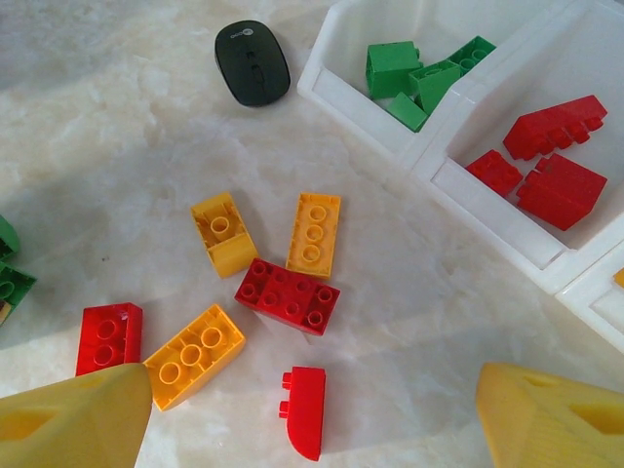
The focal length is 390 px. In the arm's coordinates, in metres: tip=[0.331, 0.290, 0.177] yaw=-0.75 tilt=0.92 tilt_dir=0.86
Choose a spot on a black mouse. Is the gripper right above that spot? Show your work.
Black mouse: pixel (253, 61)
Where the gripper would land: (328, 412)
Error right in the picture ≈ -0.057 m
Error up in the picture ≈ 0.277 m
Picture right, in the arm's axes = (cos(yaw), sin(yaw)) = (cos(-0.75), sin(-0.75)) = (0.732, -0.682)
Picture up, in the arm's axes = (-sin(yaw), cos(yaw)) = (0.682, 0.732)
Move = error right × picture right + error up × picture up = -0.057 × (0.732, -0.682) + 0.277 × (0.682, 0.732) = (0.147, 0.242) m
New position = tip + move = (0.331, 0.290) + (0.147, 0.242) = (0.478, 0.532) m
Length of the move = √(0.147² + 0.242²) = 0.283 m
Lined up (within 0.02 m)? 0.283 ≥ 0.02, so no
